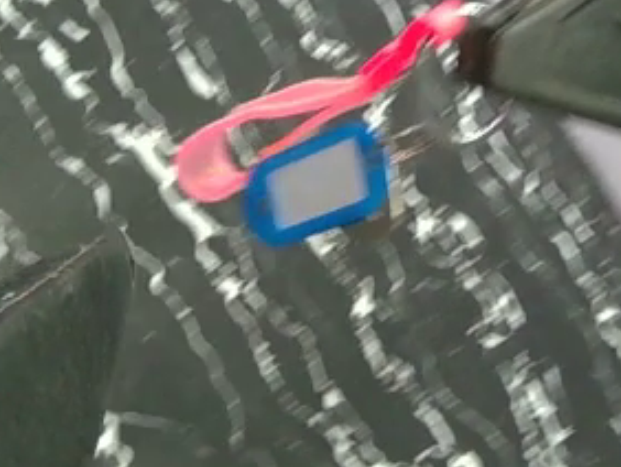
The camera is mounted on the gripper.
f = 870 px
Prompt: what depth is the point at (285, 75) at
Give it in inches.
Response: About 18.5 in.

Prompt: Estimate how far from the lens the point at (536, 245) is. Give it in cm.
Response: About 57.6 cm.

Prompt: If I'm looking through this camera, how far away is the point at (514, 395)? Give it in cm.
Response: About 49.2 cm.

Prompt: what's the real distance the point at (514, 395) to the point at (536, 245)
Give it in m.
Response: About 0.124 m.

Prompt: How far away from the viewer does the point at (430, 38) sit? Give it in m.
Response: About 0.175 m.

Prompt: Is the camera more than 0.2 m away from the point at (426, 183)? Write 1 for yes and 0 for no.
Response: 1

